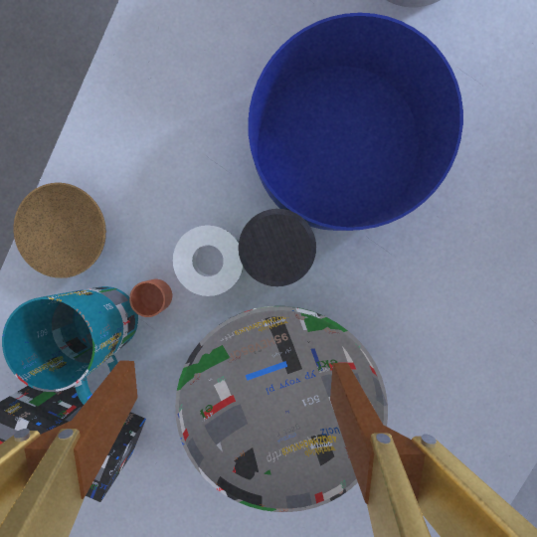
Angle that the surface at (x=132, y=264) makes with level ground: 0°
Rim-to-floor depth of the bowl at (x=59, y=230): 0.9 inches
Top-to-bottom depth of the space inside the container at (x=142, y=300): 1.0 inches
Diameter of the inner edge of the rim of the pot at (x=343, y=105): 6.6 inches
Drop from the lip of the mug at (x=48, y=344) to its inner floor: 3.8 inches
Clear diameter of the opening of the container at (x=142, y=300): 1.3 inches
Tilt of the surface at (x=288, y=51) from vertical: 2°
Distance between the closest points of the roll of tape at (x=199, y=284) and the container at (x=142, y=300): 0.7 inches
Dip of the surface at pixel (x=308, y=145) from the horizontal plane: 0°
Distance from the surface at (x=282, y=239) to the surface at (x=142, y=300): 8.1 inches
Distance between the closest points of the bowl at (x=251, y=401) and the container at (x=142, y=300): 2.1 inches
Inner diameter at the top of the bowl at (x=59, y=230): 3.6 inches
